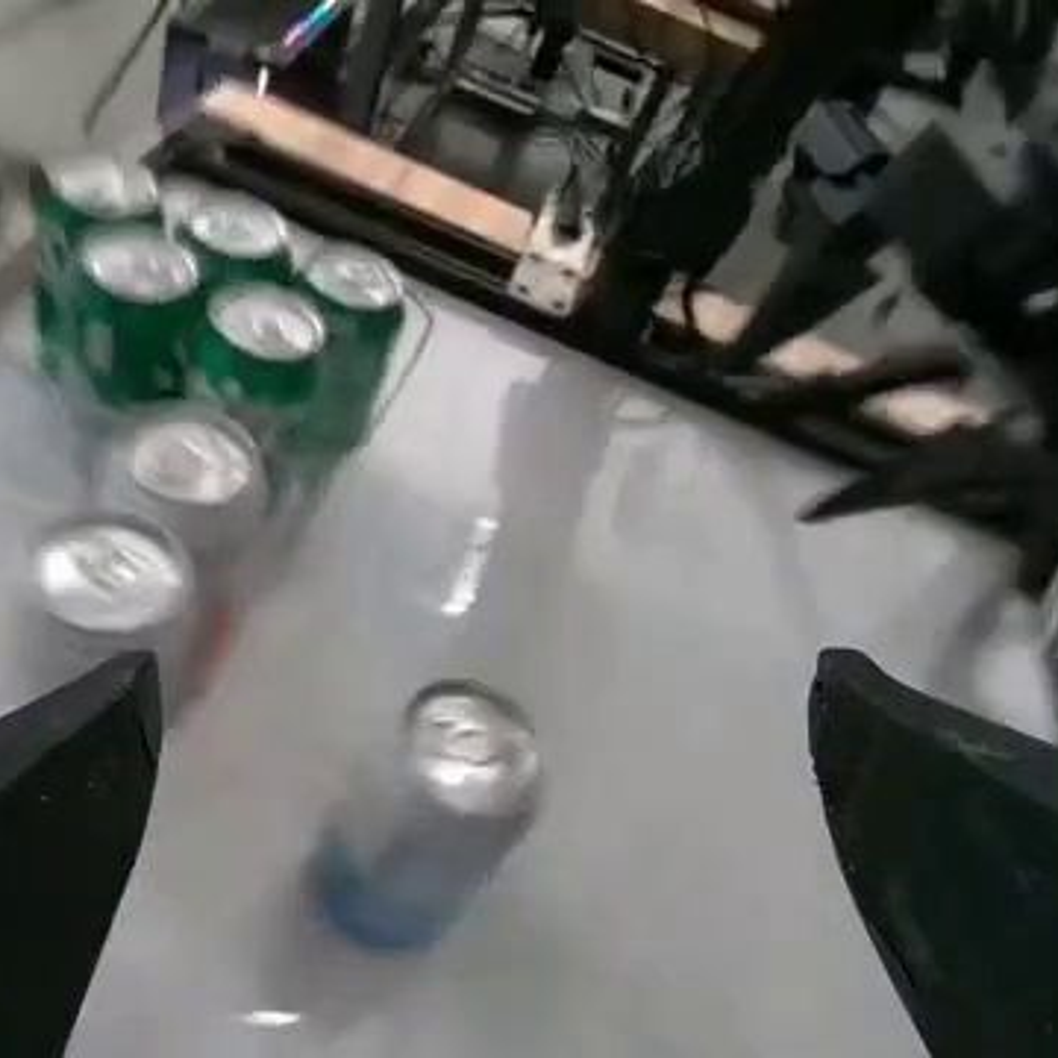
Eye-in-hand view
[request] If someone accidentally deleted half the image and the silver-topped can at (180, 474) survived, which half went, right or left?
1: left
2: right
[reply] 2
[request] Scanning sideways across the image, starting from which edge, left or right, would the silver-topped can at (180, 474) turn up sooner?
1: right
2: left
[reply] 2
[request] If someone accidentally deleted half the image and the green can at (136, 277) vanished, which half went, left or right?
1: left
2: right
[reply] 1
